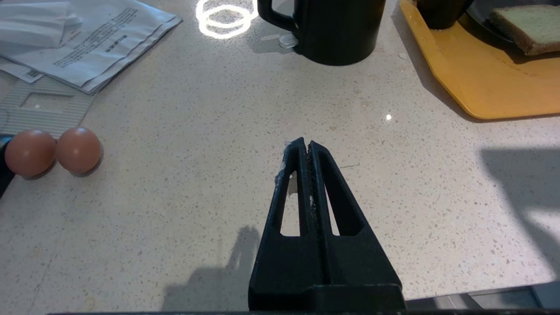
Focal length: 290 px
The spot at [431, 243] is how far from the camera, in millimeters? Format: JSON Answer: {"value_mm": 302}
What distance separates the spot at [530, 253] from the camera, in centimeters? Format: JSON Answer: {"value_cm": 29.6}
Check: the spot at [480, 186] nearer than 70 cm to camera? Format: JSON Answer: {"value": true}
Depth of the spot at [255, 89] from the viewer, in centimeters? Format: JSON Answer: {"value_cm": 41.5}
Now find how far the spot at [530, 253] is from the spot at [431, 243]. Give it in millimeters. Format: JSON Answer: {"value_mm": 103}
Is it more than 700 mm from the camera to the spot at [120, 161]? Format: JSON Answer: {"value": false}
